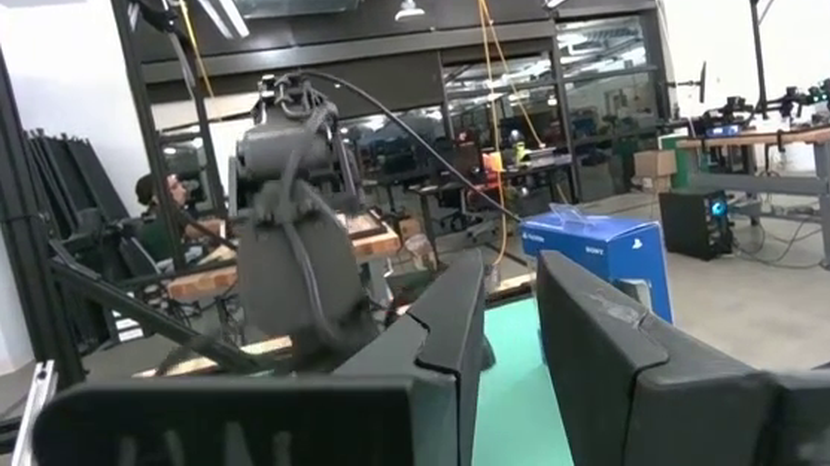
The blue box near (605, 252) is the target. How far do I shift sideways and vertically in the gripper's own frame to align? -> 11.1 cm to the right; 15.2 cm down
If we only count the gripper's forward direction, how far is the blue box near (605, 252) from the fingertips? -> about 30.8 cm
